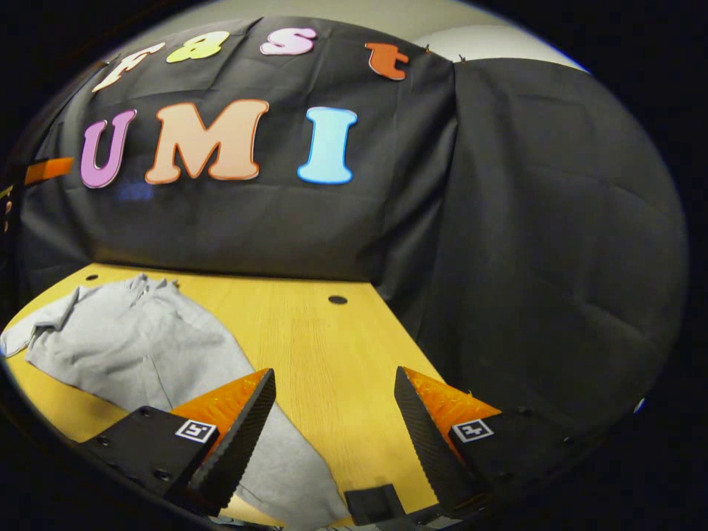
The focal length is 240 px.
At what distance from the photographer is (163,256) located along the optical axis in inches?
24.15

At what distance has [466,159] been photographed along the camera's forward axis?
2.387 feet

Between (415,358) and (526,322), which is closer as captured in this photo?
(415,358)

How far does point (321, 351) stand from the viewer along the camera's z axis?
1.350 feet

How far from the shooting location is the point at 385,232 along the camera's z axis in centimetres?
78.3

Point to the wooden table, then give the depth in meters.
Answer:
(323, 346), 0.426 meters

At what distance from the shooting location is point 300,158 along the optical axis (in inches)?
25.43

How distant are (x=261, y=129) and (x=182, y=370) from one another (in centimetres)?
73.5

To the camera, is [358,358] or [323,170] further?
[323,170]

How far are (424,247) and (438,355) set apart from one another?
0.464m

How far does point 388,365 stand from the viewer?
394 millimetres

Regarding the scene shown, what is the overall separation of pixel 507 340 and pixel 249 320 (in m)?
0.704

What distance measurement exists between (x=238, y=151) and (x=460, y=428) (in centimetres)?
79.1

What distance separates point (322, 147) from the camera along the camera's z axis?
65.4 cm

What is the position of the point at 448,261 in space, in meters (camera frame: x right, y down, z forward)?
(0.340, -0.018, 0.803)

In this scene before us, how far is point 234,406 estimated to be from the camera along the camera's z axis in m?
0.084

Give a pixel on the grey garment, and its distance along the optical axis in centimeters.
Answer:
(146, 346), 26.8 centimeters

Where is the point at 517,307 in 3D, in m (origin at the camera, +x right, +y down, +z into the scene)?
(0.475, 0.131, 0.559)

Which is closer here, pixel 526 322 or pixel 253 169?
pixel 526 322
